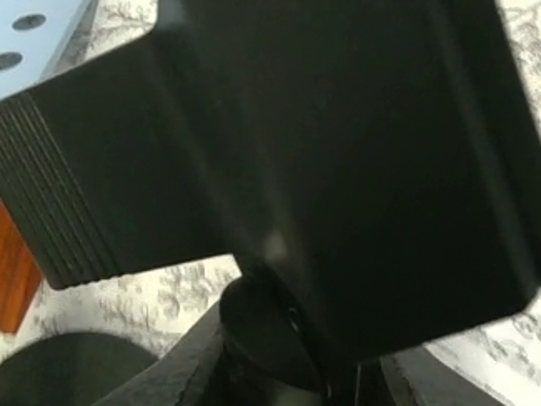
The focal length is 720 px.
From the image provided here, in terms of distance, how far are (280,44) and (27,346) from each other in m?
0.304

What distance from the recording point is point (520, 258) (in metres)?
0.069

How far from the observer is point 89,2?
45.0cm

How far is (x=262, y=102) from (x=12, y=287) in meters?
0.321

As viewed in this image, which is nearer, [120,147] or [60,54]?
[120,147]

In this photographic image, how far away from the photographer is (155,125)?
9.1 cm

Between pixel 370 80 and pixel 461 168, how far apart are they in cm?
1.2

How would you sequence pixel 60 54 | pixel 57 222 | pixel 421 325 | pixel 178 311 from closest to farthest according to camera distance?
1. pixel 421 325
2. pixel 57 222
3. pixel 178 311
4. pixel 60 54

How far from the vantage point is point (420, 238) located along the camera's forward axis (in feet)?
0.234

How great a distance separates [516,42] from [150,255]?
0.360 metres

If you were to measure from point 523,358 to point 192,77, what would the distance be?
279mm

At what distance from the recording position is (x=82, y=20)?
0.458 metres

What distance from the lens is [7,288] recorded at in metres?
0.363

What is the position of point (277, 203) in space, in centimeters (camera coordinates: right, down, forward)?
(0.1, 0.0, 7.7)

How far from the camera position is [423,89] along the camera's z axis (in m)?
0.066

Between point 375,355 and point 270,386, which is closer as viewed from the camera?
point 375,355

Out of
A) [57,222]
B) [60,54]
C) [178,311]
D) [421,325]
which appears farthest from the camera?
[60,54]

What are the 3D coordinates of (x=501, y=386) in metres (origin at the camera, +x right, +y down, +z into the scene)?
(0.103, 0.082, 0.312)

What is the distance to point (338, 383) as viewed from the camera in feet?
0.347

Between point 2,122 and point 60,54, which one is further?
point 60,54

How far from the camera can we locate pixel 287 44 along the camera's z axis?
0.227 ft

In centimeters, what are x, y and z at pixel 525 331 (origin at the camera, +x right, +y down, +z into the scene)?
(11.7, 5.9, 32.2)
